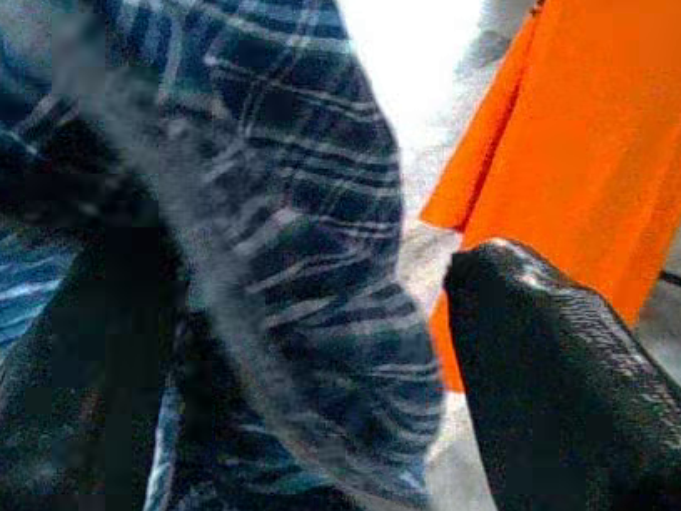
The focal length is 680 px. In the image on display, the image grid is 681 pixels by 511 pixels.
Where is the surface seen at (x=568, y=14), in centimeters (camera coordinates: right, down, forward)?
(17.9, -19.2, 55.7)

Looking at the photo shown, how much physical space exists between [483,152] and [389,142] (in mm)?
545

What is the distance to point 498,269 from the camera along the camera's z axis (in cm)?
8.9

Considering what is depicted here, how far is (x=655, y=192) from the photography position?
691mm

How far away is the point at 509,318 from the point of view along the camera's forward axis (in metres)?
0.084

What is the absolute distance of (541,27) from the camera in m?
0.559

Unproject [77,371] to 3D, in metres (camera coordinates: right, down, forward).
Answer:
(-0.025, 0.011, 0.062)

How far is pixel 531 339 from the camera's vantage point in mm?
78

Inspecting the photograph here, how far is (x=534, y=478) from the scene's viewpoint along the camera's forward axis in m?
0.076

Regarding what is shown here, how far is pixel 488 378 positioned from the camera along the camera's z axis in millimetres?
89

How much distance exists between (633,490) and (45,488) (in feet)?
0.166

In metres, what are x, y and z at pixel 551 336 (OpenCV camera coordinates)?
(0.022, 0.008, 0.074)

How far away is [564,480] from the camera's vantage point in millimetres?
70

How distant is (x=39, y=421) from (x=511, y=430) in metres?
0.052

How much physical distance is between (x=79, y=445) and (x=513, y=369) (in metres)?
0.049

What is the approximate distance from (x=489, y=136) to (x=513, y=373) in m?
0.571

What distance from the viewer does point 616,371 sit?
0.069m
